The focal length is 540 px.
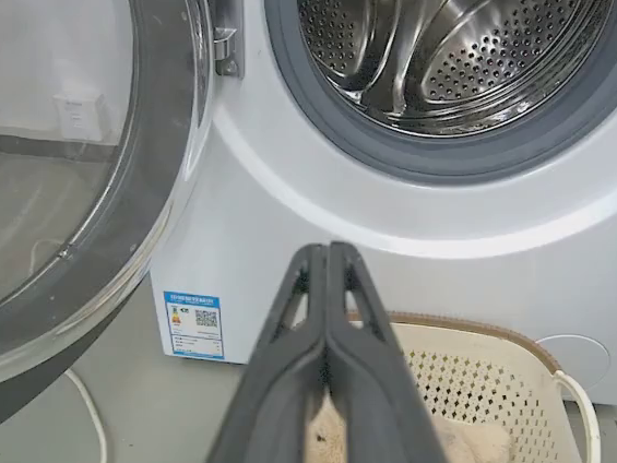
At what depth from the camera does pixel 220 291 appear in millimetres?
631

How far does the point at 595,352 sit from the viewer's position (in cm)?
60.7

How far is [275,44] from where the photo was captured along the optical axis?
48.3 cm

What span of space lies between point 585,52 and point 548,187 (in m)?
0.130

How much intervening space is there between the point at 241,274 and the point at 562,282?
0.352 m

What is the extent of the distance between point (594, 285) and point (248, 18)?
0.442 m

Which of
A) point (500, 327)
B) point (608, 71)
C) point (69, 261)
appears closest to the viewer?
point (69, 261)

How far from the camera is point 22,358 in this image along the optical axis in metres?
0.285

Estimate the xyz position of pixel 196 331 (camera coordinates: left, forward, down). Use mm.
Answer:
(139, 675, 124)

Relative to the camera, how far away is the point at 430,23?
0.793 metres

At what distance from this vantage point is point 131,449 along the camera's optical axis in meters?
0.630

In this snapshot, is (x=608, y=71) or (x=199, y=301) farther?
(x=199, y=301)

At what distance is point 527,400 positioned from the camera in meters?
0.582

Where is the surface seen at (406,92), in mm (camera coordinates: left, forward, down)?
(-158, 856, -225)

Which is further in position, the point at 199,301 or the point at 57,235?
the point at 199,301

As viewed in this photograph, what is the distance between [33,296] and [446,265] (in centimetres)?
39.1

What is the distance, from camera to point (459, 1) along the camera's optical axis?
0.770 metres

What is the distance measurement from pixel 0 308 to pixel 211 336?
0.372 m

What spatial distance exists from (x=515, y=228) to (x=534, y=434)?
227 millimetres

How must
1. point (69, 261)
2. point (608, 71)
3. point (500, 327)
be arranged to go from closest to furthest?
point (69, 261) < point (608, 71) < point (500, 327)

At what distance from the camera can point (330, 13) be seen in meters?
0.794

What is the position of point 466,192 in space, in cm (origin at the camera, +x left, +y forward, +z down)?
(-16.0, 53.5, -3.9)

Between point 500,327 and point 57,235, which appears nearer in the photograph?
point 57,235
